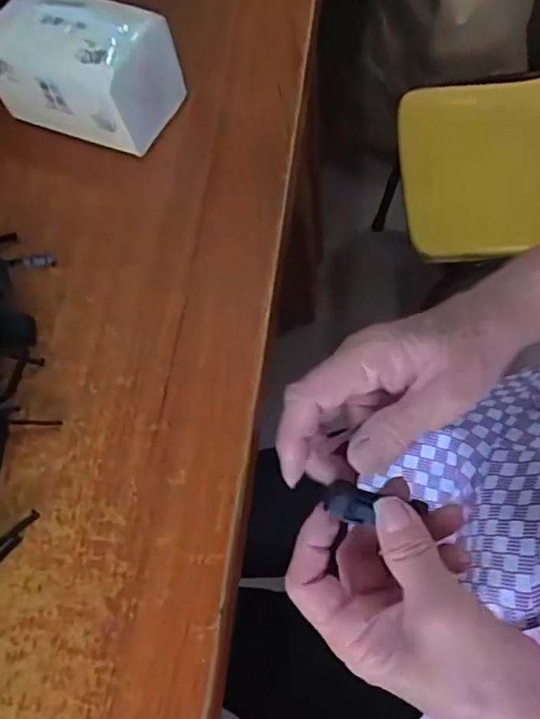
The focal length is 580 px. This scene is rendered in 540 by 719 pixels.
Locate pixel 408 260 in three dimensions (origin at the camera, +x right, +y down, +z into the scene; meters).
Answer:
(0.286, -0.192, 1.206)

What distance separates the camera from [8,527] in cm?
37.0

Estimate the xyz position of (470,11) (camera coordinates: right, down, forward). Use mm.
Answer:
(326, -548, 1003)

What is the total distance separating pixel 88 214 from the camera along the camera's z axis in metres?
0.505

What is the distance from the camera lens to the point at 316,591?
0.245m

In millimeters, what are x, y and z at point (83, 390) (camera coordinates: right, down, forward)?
(-131, 26, 417)

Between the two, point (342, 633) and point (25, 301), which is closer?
point (342, 633)

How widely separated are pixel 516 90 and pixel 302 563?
0.878 meters

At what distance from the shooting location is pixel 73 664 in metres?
0.319

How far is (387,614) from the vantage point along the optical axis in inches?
9.14

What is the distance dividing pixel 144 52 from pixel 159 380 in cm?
26.9

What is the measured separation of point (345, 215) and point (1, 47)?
853 mm

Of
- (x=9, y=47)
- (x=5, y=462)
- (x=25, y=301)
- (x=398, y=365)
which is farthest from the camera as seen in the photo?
(x=9, y=47)

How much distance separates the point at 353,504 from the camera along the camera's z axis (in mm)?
256

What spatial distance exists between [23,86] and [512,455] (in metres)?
0.477

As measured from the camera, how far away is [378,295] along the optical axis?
1.170 metres

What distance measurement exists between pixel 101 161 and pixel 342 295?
2.266 feet

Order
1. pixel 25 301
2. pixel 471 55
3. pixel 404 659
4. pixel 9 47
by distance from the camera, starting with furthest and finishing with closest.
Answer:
pixel 471 55
pixel 9 47
pixel 25 301
pixel 404 659

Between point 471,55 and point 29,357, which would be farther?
point 471,55

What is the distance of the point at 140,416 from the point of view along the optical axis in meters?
0.400

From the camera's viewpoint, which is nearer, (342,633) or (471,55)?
(342,633)

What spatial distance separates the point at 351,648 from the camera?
0.753 feet

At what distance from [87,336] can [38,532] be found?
0.147m
